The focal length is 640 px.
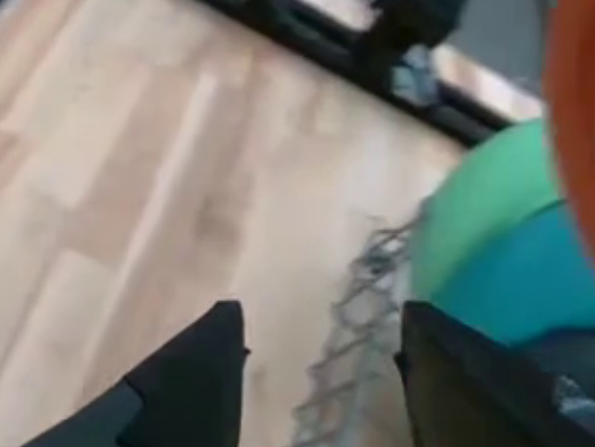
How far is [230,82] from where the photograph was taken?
0.638 metres

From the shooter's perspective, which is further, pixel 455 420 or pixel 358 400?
pixel 358 400

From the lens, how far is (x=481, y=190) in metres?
0.456

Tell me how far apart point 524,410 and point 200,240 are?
0.469 m

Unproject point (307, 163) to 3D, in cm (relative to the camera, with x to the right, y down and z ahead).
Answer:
(0.9, -6.0, 63.1)

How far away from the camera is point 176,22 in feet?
2.117

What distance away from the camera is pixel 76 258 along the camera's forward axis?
18.20 inches

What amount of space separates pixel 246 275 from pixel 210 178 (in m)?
0.095

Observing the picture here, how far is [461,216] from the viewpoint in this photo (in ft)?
1.508

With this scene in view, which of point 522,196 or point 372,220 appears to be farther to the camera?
point 372,220

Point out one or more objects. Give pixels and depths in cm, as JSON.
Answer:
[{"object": "rack", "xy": [366, 325], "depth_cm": 56.2}, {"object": "light-green plate", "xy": [495, 206], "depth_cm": 44.7}, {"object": "teal plate", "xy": [524, 295], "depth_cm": 42.3}]

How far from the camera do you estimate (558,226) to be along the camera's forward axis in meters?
0.423

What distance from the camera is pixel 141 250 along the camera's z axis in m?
0.491

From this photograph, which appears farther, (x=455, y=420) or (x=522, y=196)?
(x=522, y=196)

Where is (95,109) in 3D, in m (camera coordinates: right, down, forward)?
(-0.174, -0.098, 0.539)

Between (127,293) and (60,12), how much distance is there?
0.286 meters

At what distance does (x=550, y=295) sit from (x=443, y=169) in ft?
1.106

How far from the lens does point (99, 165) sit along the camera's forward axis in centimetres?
51.3
